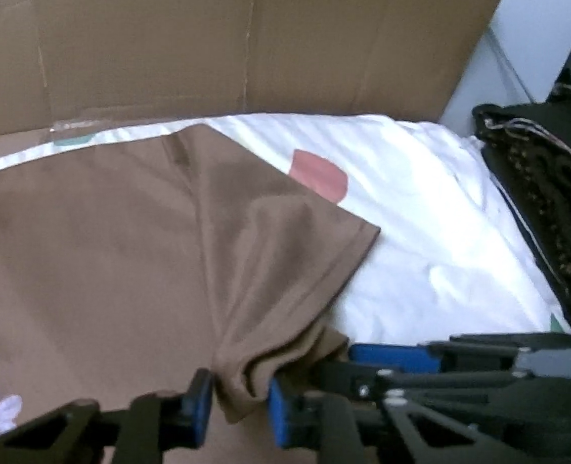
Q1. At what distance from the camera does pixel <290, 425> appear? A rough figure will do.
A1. 9 cm

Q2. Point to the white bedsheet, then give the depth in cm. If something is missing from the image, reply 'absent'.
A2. <434, 236>, 30 cm

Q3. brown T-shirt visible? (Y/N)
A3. Y

